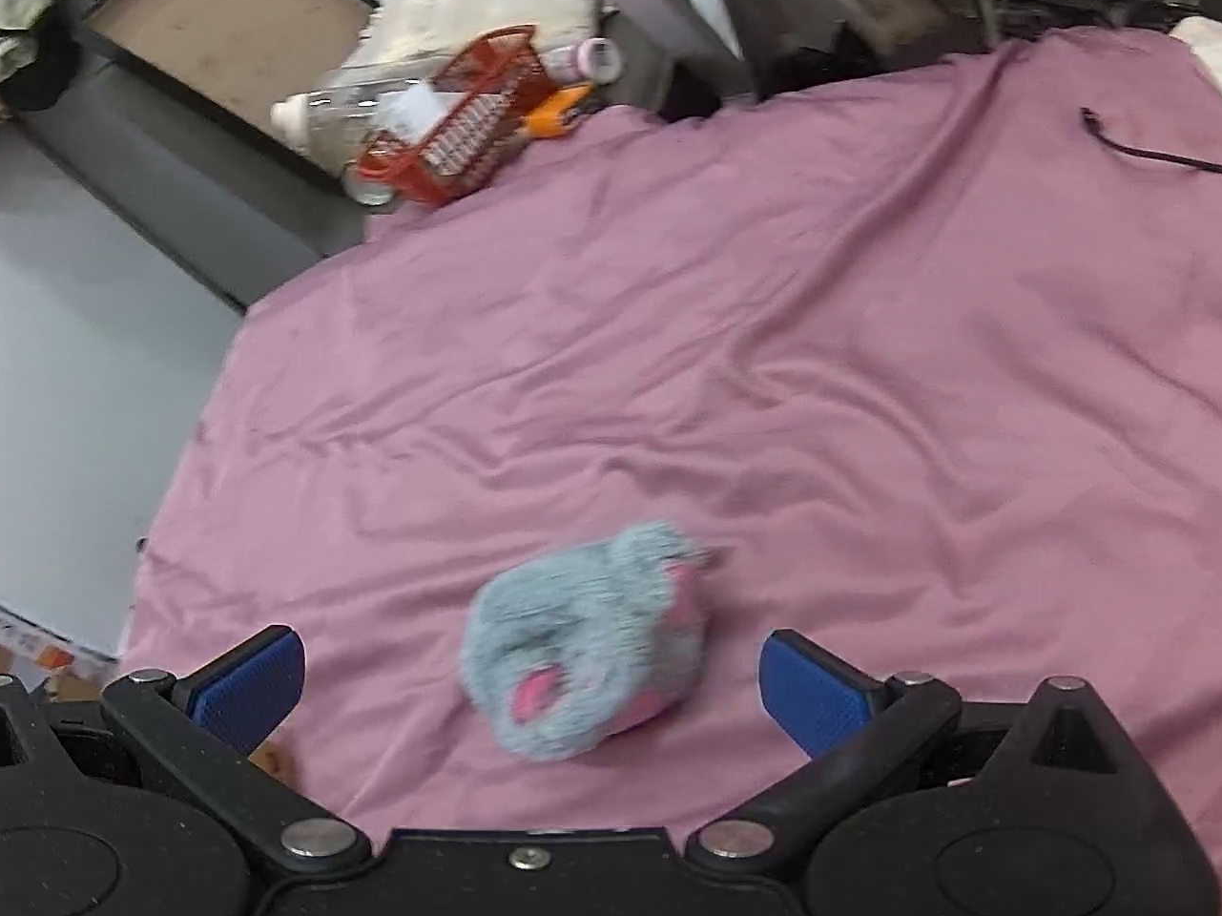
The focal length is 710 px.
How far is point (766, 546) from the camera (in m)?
0.273
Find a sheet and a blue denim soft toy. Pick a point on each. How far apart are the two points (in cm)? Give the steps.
Sheet: at (941, 360), depth ~ 27.1 cm
Blue denim soft toy: at (581, 644), depth ~ 24.9 cm
Difference across the image ~ 19.4 cm
Depth difference = 27.1 - 24.9 = 2.2 cm
Total distance = sqrt(difference across the image**2 + depth difference**2) = sqrt(19.4**2 + 2.2**2) = 19.5 cm
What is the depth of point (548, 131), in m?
0.581
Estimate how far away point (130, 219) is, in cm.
145.5
